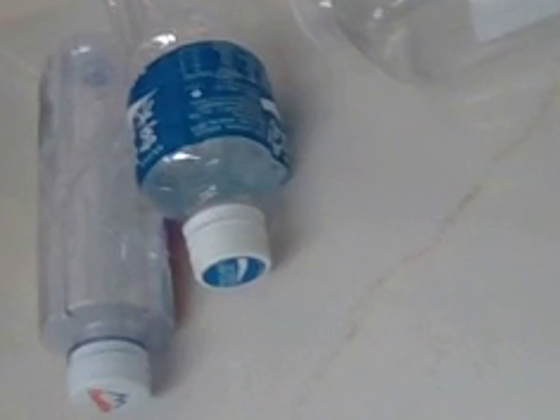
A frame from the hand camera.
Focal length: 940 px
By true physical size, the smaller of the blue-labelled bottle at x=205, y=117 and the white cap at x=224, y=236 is the white cap.
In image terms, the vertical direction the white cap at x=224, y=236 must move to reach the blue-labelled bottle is up.
